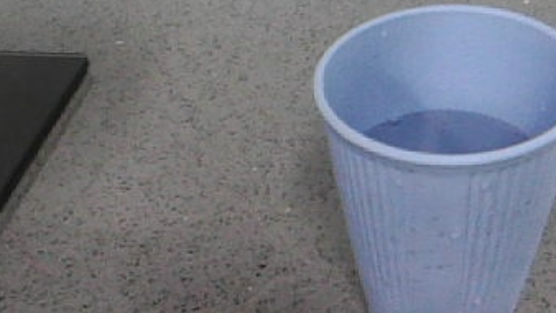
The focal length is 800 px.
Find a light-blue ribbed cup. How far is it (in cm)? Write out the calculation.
Location: (448, 214)
Edges: (328, 134), (548, 213)
Size in the image = √((548 - 328)² + (213 - 134)²) = 234 px
Real size ≈ 7.2 cm
Distance from the camera = focal length · real size / size in the image = 800 · 7.2 / 234 = 24.6 cm
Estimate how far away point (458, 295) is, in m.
0.26
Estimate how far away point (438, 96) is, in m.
0.29
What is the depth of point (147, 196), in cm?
37.7
